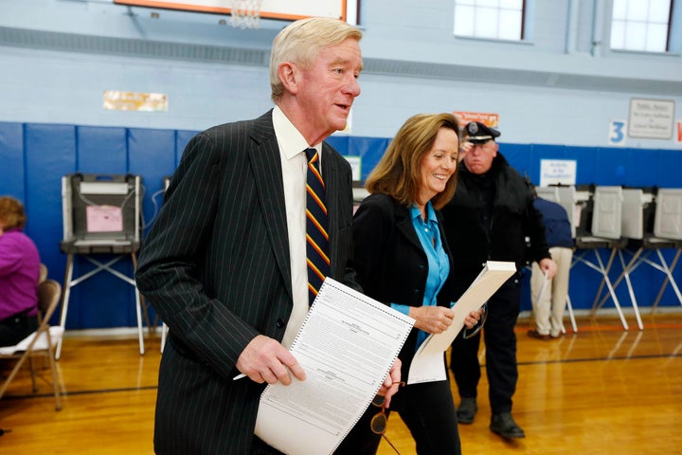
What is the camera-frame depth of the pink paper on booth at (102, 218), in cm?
502.3
